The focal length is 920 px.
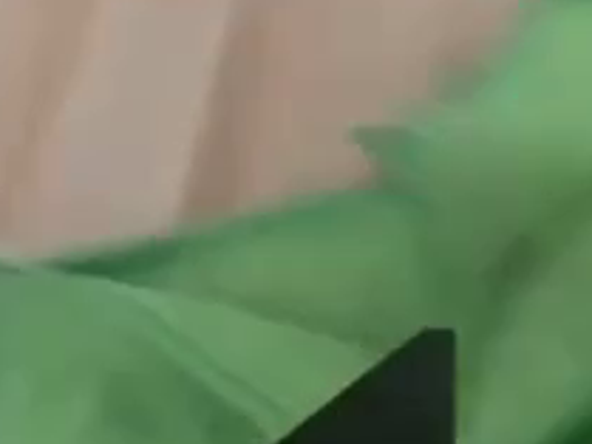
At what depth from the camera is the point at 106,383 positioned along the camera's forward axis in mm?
234

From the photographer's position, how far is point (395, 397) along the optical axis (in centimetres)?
8.4

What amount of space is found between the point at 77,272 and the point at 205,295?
35mm

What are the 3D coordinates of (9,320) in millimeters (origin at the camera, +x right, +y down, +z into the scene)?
(-67, 24, 246)

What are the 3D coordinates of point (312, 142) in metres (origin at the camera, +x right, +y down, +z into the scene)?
(0.006, -0.023, 0.268)

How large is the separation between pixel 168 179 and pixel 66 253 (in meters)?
0.033

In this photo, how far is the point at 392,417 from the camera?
3.14 inches

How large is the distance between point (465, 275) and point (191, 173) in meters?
0.094

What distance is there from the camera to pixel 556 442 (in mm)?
193

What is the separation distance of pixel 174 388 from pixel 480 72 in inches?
4.77

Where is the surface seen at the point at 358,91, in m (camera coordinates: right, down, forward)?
(0.019, -0.038, 0.271)

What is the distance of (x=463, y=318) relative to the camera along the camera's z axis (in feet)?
0.700

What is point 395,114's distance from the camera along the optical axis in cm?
26.5

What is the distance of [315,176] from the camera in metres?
0.263

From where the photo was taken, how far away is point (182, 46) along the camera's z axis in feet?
0.957

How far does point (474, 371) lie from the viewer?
0.204 m
